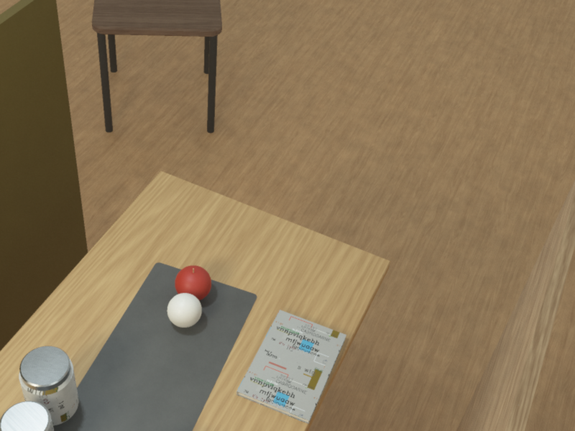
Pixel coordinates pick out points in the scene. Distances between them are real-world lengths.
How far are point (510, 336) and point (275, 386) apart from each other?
41.3 centimetres

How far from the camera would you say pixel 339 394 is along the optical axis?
231.5 cm

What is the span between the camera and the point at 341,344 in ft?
4.754

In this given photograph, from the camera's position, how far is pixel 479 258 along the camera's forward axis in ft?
8.996

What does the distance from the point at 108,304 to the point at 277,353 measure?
0.327 m

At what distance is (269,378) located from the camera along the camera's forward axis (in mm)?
1384

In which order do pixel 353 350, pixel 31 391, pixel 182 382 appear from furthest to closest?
pixel 353 350 → pixel 182 382 → pixel 31 391

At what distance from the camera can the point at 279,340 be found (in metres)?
1.442

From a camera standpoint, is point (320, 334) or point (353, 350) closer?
point (320, 334)

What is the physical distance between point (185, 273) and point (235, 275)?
122 millimetres

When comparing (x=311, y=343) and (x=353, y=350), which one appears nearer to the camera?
(x=311, y=343)

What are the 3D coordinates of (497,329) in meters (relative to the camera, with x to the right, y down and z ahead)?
(0.659, 0.359, 2.536)

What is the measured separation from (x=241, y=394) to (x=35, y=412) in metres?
0.343

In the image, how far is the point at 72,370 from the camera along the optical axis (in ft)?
4.131

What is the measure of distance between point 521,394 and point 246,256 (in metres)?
0.734

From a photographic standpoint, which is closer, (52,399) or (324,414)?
(52,399)

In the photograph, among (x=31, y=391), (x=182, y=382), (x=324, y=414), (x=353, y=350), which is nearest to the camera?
(x=31, y=391)

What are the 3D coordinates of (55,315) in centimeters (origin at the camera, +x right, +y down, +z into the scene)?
(-41.7, 18.0, 144.9)

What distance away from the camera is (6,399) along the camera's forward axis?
1323mm

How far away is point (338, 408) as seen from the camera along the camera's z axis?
2283 millimetres

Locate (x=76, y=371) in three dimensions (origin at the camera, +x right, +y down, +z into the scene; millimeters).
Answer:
(-360, 265, 1373)

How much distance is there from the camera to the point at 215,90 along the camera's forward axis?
9.648 ft

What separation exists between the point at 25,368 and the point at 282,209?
1.655 metres
